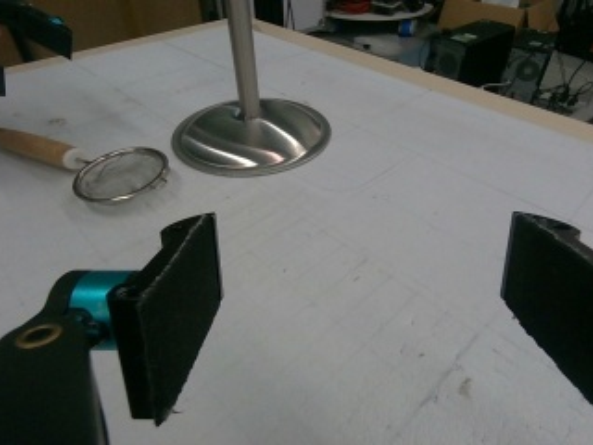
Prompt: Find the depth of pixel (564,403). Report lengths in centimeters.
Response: 17.6 cm.

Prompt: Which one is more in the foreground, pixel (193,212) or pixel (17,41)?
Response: Pixel (193,212).

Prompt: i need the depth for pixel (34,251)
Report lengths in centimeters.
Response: 27.4 cm.

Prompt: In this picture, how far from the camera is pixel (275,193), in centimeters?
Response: 31.2 cm.

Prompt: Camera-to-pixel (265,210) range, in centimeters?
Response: 29.7 cm.

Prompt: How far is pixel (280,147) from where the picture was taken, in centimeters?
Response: 35.3 cm.

